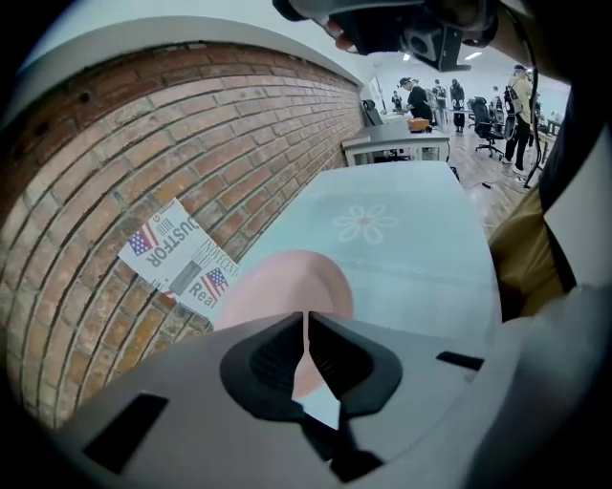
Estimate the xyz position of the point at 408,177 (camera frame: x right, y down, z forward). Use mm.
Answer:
(398, -254, 467)

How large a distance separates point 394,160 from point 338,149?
2.065m

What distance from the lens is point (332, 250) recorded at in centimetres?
36.5

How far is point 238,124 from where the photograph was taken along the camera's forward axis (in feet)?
1.378

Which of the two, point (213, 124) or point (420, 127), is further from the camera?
point (420, 127)

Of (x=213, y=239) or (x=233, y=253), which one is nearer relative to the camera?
(x=213, y=239)

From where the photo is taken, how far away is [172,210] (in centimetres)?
27.4

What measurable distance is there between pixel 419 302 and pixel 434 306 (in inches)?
1.09

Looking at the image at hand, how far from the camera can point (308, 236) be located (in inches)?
17.46

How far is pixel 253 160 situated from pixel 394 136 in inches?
51.00

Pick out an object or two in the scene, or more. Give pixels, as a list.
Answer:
- plate [296,285]

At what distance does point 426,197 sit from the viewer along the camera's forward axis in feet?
1.184

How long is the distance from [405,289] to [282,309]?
238mm

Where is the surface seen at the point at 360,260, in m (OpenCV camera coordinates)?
(0.122, 0.040, 0.314)

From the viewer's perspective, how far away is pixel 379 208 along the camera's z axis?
1.341 ft

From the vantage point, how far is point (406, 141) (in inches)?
35.35

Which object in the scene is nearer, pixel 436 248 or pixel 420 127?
pixel 436 248

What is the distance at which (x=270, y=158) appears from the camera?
56.8 cm
